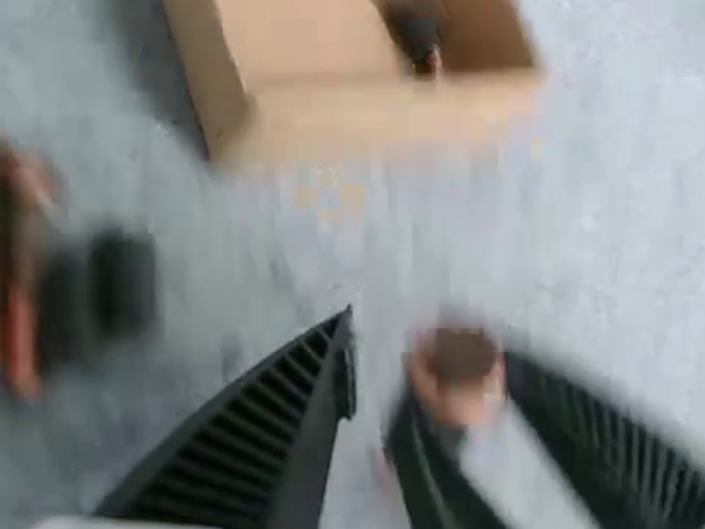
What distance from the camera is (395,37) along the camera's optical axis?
0.336 m

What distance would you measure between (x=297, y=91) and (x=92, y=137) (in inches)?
3.56

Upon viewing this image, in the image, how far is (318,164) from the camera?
0.287 metres

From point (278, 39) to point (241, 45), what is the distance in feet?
0.063

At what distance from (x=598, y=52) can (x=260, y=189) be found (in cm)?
26.3

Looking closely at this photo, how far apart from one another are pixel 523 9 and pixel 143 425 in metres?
0.317

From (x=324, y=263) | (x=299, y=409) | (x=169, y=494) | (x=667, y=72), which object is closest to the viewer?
(x=169, y=494)

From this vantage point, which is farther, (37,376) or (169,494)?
(37,376)

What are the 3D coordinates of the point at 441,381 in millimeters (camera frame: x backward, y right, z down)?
(-134, 18, 23)

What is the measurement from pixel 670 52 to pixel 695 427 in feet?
0.861

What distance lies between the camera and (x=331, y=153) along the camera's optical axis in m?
0.280

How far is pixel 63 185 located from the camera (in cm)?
24.2

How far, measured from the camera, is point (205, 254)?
257 millimetres

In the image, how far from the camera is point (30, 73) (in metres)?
0.249

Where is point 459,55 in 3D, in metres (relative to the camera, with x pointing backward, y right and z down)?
(-0.337, 0.055, -0.107)

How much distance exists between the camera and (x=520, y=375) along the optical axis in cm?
14.5

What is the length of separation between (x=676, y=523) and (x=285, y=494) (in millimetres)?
85

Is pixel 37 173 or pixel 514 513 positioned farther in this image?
pixel 514 513

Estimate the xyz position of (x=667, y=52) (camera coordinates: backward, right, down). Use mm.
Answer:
(-456, 221, -149)

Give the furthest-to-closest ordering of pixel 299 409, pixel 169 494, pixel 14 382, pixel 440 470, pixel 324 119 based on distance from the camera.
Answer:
pixel 324 119 > pixel 14 382 > pixel 440 470 > pixel 299 409 > pixel 169 494

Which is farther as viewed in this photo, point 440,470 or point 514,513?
point 514,513

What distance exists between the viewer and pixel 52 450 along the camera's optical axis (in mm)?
216

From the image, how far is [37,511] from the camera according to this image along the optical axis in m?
0.209
